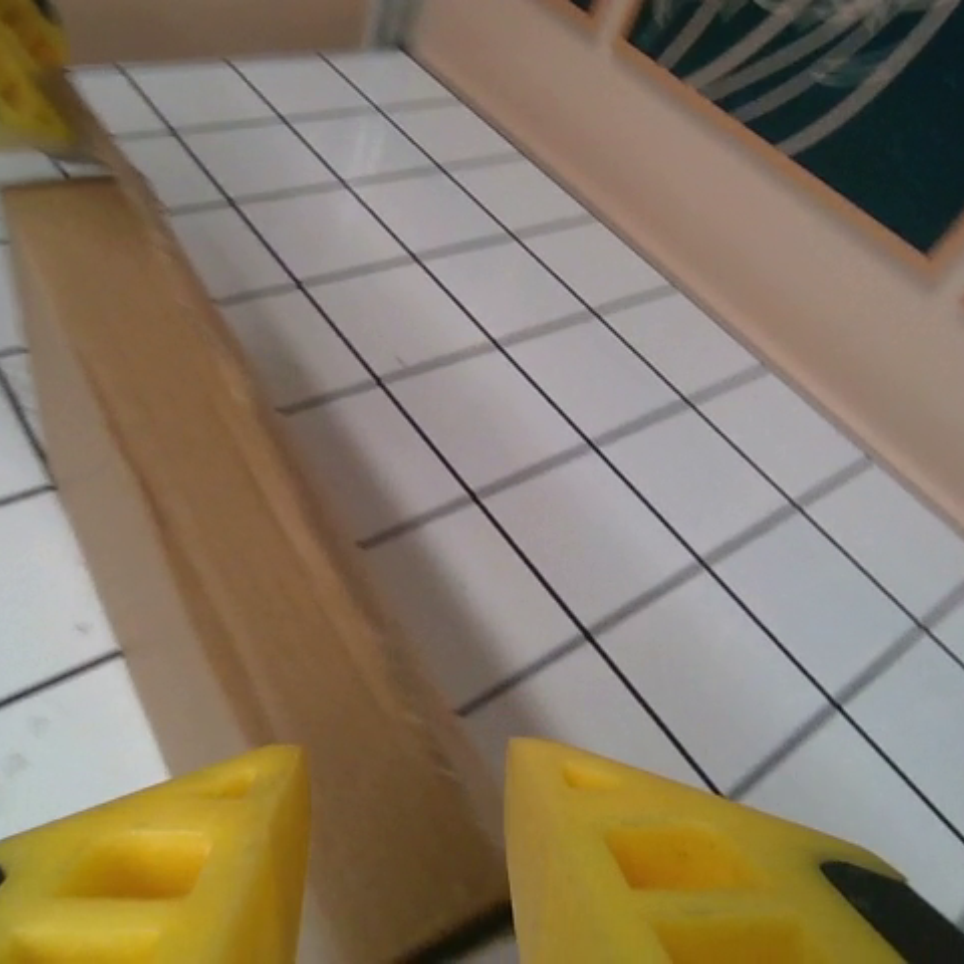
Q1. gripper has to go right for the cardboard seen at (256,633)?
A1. No

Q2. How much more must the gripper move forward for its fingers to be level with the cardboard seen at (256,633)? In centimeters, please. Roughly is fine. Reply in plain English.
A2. About 9 cm.

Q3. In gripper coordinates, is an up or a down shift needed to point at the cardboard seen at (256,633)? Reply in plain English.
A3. Go down.

